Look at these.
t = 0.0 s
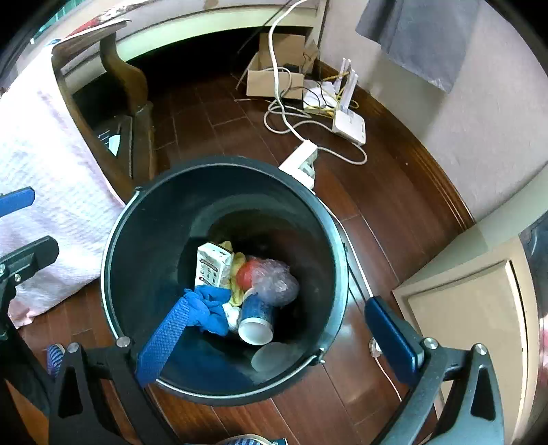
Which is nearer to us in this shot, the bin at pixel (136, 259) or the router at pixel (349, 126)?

The bin.

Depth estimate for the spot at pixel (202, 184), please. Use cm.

23.4 centimeters.

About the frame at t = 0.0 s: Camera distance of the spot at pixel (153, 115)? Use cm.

59.9 centimeters.

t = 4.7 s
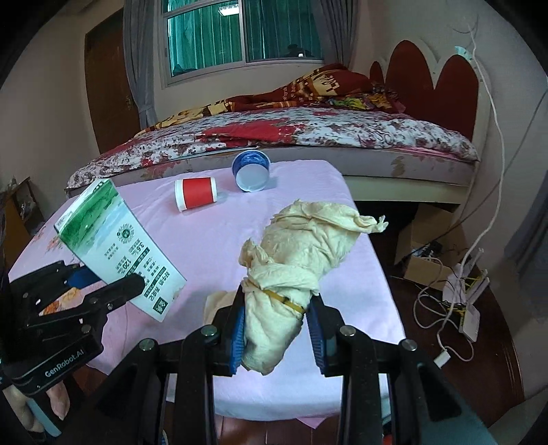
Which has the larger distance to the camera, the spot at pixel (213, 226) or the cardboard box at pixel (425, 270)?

The cardboard box at pixel (425, 270).

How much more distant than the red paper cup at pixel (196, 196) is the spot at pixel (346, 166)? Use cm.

23.3 centimeters.

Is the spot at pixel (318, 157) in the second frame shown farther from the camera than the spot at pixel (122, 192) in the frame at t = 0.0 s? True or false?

True.

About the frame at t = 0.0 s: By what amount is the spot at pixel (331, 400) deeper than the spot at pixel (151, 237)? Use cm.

8.9 centimeters.

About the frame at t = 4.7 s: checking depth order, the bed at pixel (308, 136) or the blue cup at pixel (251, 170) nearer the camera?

The blue cup.

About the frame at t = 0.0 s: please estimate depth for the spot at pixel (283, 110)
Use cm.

59.6 centimeters.

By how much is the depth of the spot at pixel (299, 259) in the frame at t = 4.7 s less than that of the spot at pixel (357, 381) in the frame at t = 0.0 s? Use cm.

23.7 centimeters.

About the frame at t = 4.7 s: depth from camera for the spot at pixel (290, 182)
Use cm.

45.3 centimeters.

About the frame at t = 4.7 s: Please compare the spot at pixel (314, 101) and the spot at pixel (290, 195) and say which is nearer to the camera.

The spot at pixel (290, 195).

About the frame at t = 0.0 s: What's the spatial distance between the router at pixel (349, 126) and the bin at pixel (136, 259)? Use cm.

62.9 centimeters.

